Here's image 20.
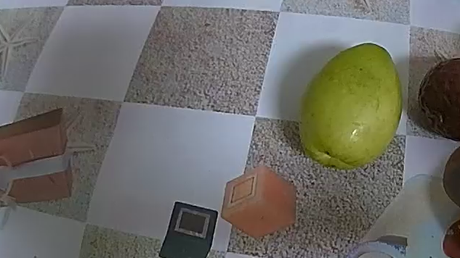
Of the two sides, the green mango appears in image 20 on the right.
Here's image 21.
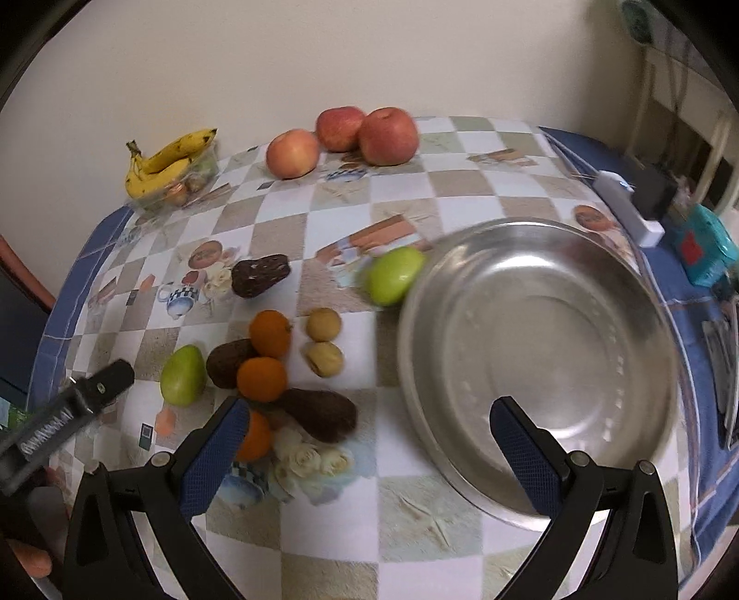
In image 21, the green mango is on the left.
